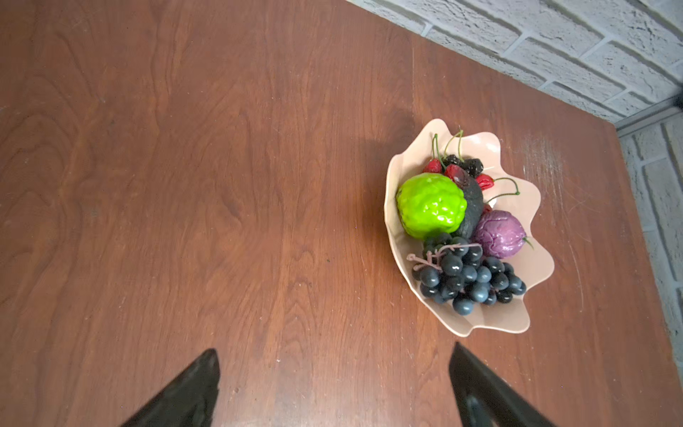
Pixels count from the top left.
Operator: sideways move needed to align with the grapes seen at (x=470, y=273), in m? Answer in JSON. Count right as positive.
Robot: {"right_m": 0.14}
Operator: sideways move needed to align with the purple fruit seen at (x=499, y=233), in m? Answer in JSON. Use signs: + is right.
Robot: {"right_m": 0.21}
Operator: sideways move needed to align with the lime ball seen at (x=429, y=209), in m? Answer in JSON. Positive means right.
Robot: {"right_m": 0.11}
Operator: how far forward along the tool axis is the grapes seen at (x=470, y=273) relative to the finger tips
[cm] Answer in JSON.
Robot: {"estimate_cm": 13}
